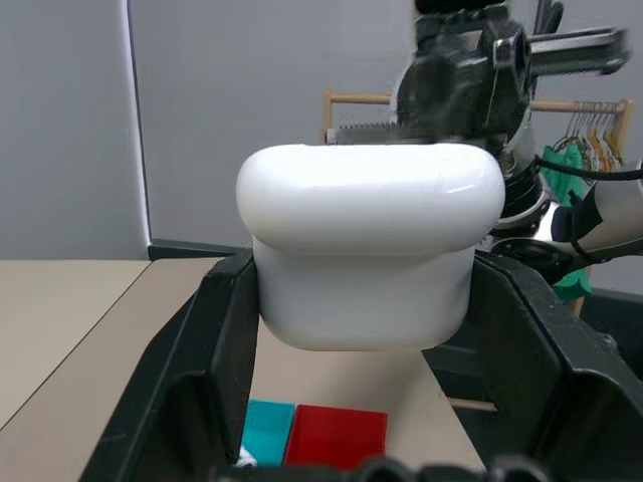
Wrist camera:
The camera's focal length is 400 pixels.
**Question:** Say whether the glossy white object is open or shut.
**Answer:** The glossy white object looks shut.

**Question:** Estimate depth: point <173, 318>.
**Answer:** 70 millimetres

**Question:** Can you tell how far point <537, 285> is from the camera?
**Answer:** 75 millimetres

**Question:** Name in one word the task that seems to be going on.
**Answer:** Grasping

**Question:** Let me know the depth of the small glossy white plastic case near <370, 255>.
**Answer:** 82 millimetres

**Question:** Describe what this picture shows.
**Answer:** A black gripper holds a glossy white rounded case above a beige table with a red and a teal bin, while another robot arm and a wooden clothes rack with hangers stand in the background.

